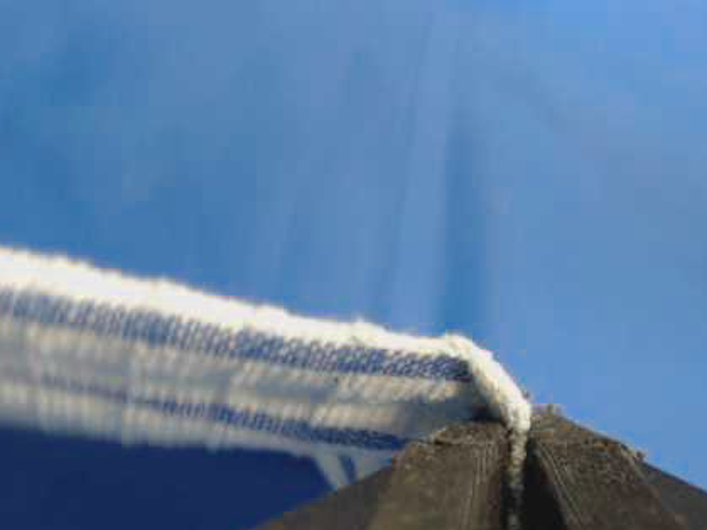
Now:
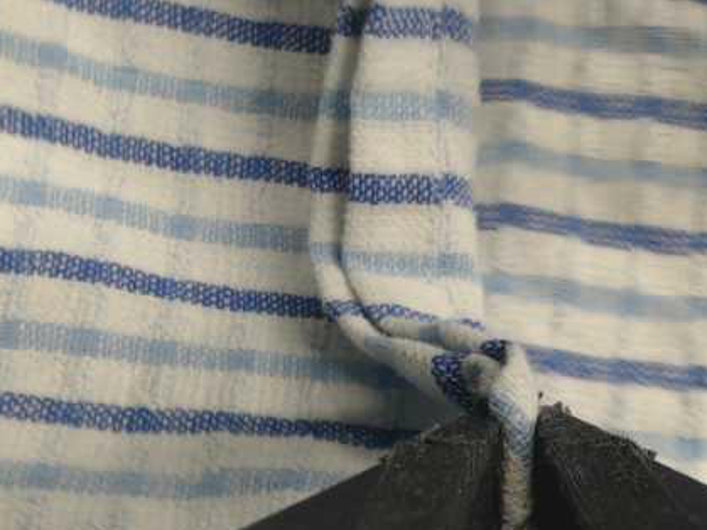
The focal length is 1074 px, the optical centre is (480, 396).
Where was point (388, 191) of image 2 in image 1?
out of view
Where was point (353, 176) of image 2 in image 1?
out of view
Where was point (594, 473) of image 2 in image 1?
on the gripper
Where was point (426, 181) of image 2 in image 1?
out of view
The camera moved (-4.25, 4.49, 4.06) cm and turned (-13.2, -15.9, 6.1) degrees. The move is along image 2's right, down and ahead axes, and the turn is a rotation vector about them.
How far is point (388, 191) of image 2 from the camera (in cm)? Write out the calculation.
In image 1: out of view, so can't triangulate
Depth by eye ≈ 18.9 cm
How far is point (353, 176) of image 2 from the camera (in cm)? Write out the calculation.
In image 1: out of view, so can't triangulate
Depth by eye ≈ 18.9 cm
